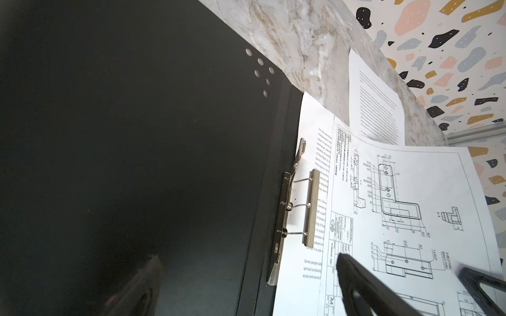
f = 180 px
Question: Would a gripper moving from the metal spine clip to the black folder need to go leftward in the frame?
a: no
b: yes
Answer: b

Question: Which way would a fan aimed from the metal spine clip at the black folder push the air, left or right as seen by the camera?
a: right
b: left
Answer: b

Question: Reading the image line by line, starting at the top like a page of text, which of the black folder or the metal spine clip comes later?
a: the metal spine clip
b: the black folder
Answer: a

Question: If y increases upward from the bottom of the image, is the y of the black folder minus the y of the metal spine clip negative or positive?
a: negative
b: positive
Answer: b

